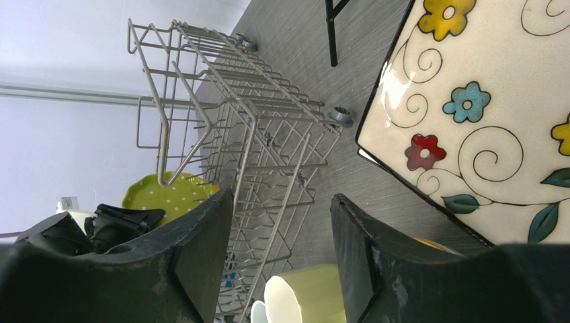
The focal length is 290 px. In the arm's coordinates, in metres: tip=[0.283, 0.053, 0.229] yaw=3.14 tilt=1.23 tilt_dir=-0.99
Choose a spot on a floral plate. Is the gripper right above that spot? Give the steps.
Floral plate: at (464, 129)
Going straight down, the gripper lands at: (465, 185)
Error right in the picture ≈ -0.001 m
Error up in the picture ≈ 0.049 m
Picture right, in the arm's axes = (cos(yaw), sin(yaw)) = (cos(3.14), sin(3.14)) = (-1.000, 0.002)
Picture up, in the arm's axes = (-sin(yaw), cos(yaw)) = (-0.002, -1.000)
Move = error right * picture right + error up * picture up = -0.001 * (-1.000, 0.002) + 0.049 * (-0.002, -1.000) = (0.001, -0.049) m
Target = tip + move = (0.283, 0.053) + (0.001, -0.049) = (0.284, 0.004) m
Distance to move = sqrt(0.001^2 + (-0.049)^2) = 0.049 m
Lined up (within 0.02 m)? 0.049 >= 0.02, so no
